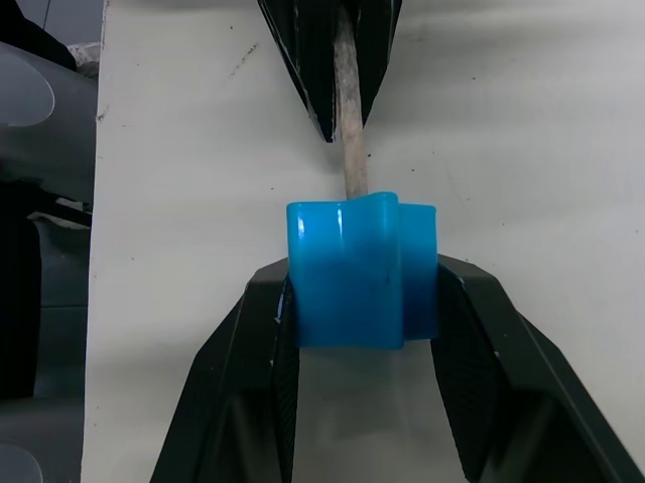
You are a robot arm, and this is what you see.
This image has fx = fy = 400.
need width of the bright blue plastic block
0.030 m
